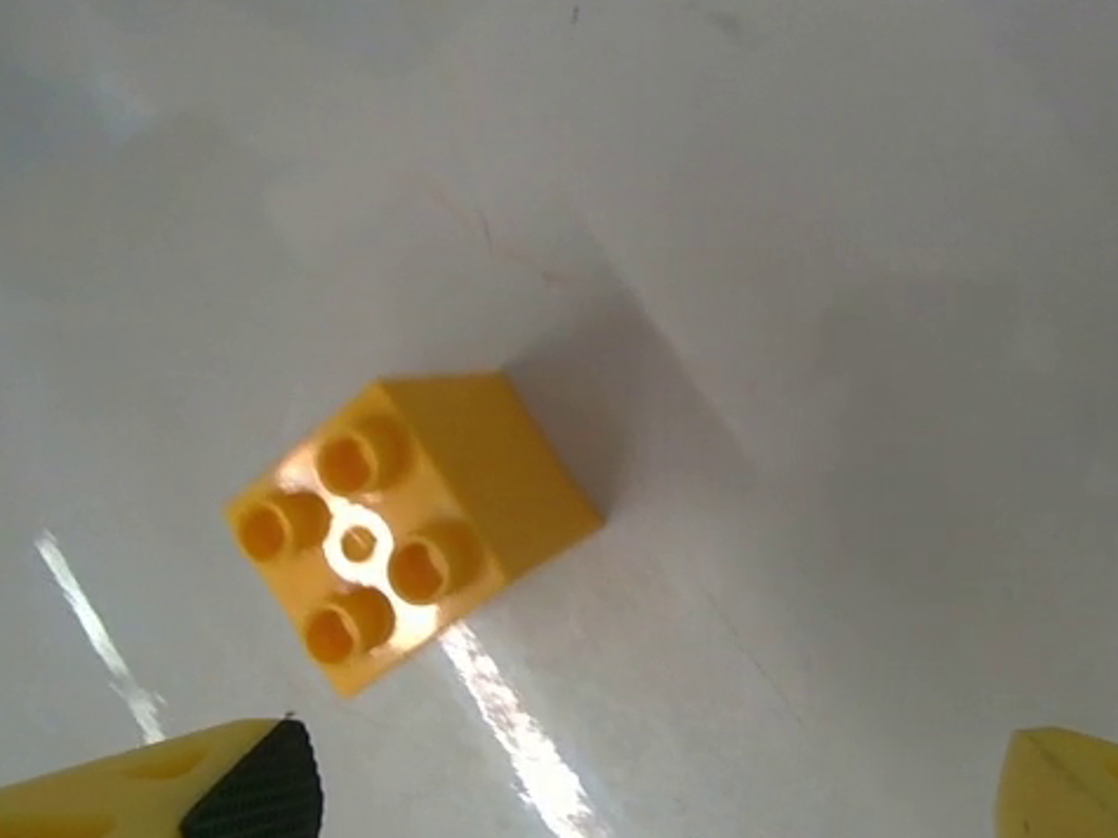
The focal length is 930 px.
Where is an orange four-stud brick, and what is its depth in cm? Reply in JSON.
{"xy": [415, 530], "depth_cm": 11.5}
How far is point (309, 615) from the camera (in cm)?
11.9
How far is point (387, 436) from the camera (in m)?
0.117
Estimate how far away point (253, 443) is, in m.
0.168
